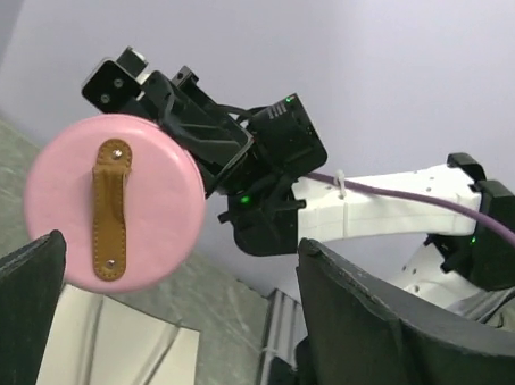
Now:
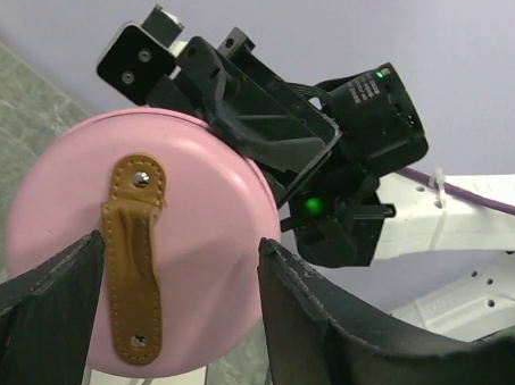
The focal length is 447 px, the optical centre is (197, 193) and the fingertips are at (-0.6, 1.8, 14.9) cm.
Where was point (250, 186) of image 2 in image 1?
[184, 163]
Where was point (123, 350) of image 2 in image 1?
[99, 270]
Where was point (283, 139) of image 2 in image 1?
[209, 139]
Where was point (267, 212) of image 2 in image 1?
[195, 182]
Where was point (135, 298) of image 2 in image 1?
[110, 233]
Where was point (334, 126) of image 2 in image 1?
[248, 135]
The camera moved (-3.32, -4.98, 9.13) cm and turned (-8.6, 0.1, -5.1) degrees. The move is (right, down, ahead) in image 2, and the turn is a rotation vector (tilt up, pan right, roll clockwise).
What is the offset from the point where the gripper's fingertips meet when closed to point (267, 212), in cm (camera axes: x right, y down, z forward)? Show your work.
In image 1: (195, 182)
Lens distortion: small
Without the rotation = (195, 182) rotated by (8.6, -0.1, 5.1) degrees = (198, 114)
Disparity in y = 114 - 212 = -98 px
Pixels from centre = 114 - 193 = -79 px
Depth = (focal length × move down - pixels from centre × move ahead) / disparity = (447 × (-4.98) - (-79) × 9.13) / (-98) = (-2226.06 - (-721.27)) / (-98) = -1504.79 / (-98) = 15.4 cm
Right of the camera = (x - centre x) × depth / focal length = (267 - 197) × 15.4 / 447 = 2.4 cm
Down from the camera = (y - centre y) × depth / focal length = (212 - 193) × 15.4 / 447 = 0.7 cm
Offset = (right, down, depth) - fingertips = (2.4, 0.7, 15.4) - (-0.6, 1.8, 14.9) = (3.0, -1.1, 0.5) cm
Between the fingers? maybe
